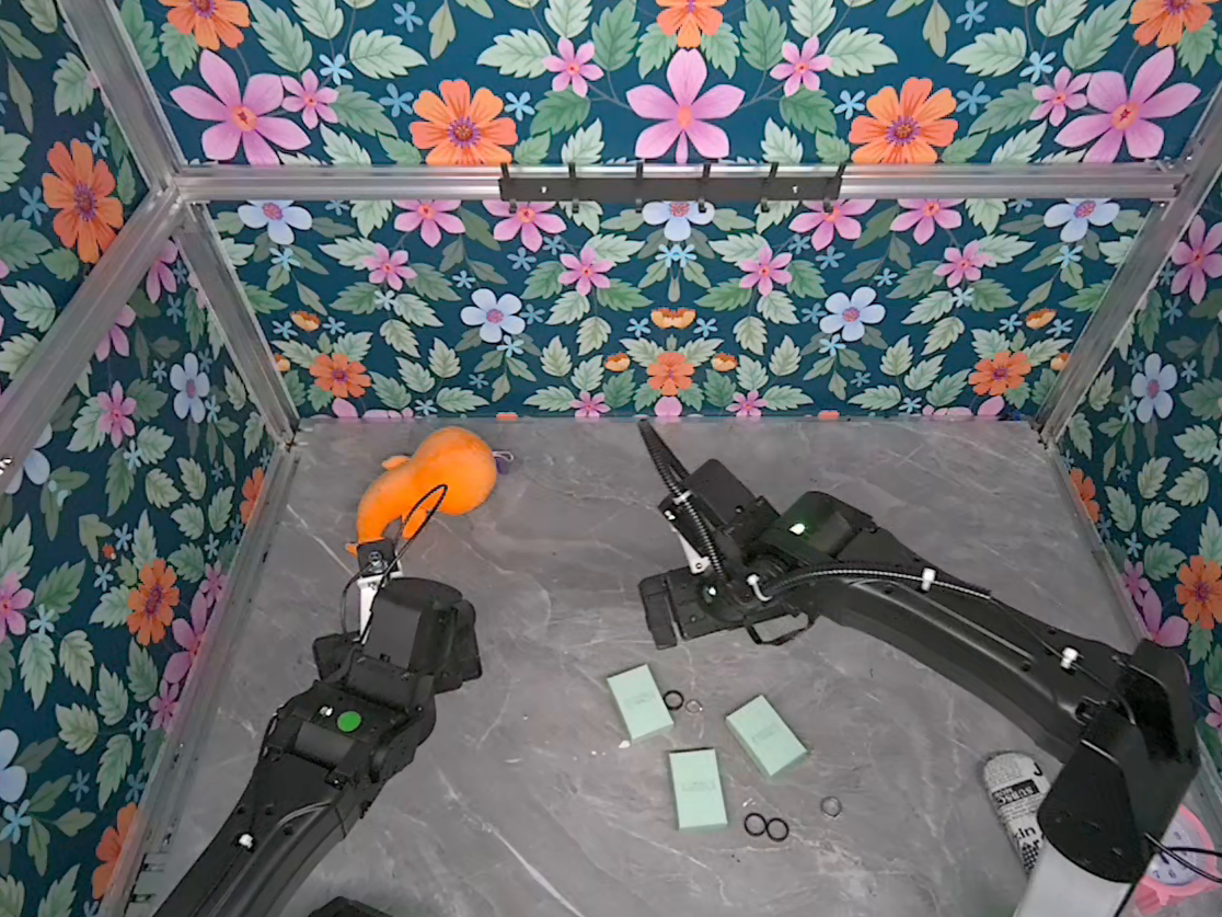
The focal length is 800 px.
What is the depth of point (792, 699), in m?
0.954
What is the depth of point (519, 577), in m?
1.073
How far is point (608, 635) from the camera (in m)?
0.998
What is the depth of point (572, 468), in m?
1.185
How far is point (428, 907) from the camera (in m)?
0.809
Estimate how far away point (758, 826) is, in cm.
85.5
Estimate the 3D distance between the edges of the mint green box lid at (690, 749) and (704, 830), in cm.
8.3
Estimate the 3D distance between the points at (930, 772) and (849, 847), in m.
0.132
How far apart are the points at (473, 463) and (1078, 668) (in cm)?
78.0
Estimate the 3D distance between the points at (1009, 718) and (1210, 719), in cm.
64.4
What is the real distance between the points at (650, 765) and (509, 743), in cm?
16.2
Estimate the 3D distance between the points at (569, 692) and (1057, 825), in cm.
57.1
